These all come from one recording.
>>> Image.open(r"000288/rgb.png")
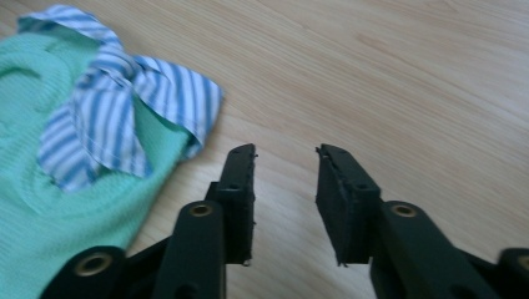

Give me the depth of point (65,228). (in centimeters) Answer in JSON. {"result_cm": 13.0}
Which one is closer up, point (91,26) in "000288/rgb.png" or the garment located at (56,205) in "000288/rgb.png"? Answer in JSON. {"result": "garment located at (56,205) in \"000288/rgb.png\""}
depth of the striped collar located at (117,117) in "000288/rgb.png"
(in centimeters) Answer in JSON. {"result_cm": 14.0}
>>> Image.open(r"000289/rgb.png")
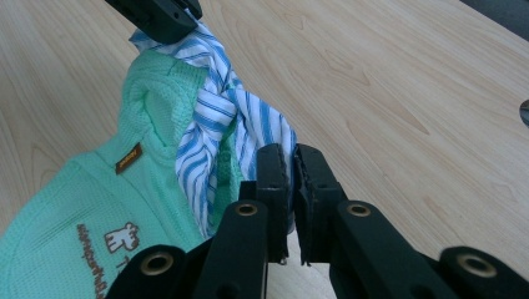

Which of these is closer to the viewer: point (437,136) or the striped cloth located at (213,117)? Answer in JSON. {"result": "striped cloth located at (213,117)"}
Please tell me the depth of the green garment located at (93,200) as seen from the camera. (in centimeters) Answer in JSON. {"result_cm": 21.3}
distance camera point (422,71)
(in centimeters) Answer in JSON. {"result_cm": 27.8}
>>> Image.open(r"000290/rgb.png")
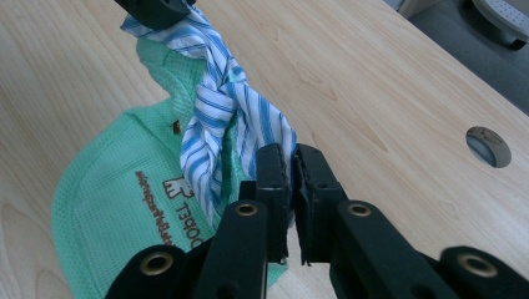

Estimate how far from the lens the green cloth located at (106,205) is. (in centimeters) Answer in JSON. {"result_cm": 19.4}
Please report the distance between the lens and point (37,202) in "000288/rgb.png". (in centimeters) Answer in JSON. {"result_cm": 13.8}
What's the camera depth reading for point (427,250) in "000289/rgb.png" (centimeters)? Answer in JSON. {"result_cm": 20.1}
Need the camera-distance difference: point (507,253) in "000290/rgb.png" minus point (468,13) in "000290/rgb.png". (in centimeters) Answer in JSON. {"result_cm": -114.8}
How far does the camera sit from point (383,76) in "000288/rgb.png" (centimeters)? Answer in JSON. {"result_cm": 16.7}
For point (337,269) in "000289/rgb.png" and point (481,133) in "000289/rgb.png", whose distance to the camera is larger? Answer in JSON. {"result": "point (481,133) in \"000289/rgb.png\""}
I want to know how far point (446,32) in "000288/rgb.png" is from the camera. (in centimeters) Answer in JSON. {"result_cm": 18.0}
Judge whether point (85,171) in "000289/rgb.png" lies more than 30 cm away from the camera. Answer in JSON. {"result": false}
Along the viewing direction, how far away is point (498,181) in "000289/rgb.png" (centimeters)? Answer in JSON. {"result_cm": 22.6}
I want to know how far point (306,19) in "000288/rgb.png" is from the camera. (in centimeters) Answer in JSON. {"result_cm": 19.2}
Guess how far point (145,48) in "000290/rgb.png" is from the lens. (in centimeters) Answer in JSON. {"result_cm": 14.7}
